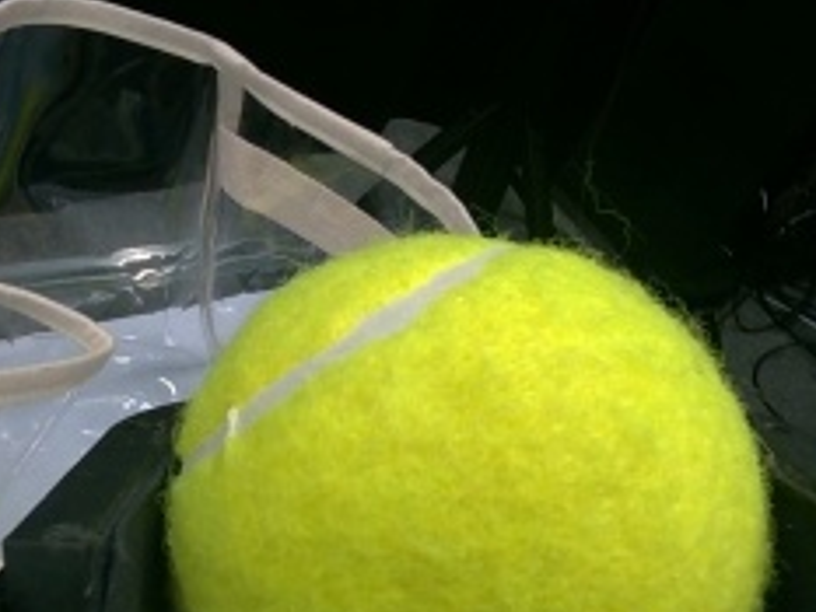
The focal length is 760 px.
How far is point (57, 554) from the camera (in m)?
0.07
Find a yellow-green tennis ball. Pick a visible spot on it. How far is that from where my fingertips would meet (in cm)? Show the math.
Where the fingertips would meet: pixel (444, 452), depth ~ 11.2 cm
Yellow-green tennis ball: pixel (471, 487), depth ~ 6.6 cm
Forward = object depth - fingertip depth = 6.6 - 11.2 = -4.6 cm
Right of the fingertips ~ -0.1 cm
Down from the fingertips ~ 0.0 cm
Total distance = sqrt(forward**2 + right**2 + down**2) = sqrt((-4.6)**2 + (-0.1)**2 + 0.0**2) = 4.6 cm
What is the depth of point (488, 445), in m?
0.07
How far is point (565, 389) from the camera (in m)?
0.07
